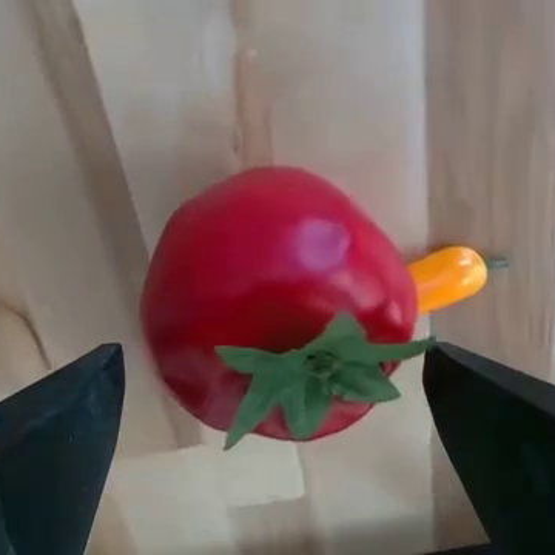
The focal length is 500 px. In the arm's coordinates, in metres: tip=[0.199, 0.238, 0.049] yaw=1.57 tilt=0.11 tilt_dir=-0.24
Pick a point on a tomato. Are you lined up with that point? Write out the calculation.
Tomato: at (276, 270)
Spot straight below the gripper: (283, 364)
Error right in the picture ≈ -0.003 m
Error up in the picture ≈ 0.022 m
Picture right, in the arm's axes = (cos(yaw), sin(yaw)) = (cos(1.57), sin(1.57)) = (0.001, 1.000)
Picture up, in the arm's axes = (-sin(yaw), cos(yaw)) = (-1.000, 0.001)
Move = error right * picture right + error up * picture up = -0.003 * (0.001, 1.000) + 0.022 * (-1.000, 0.001) = (-0.022, -0.003) m
Target = tip + move = (0.199, 0.238) + (-0.022, -0.003) = (0.177, 0.235) m
Distance to move = sqrt((-0.022)^2 + (-0.003)^2) = 0.022 m
Lined up (within 0.02 m)? 0.022 >= 0.02, so no
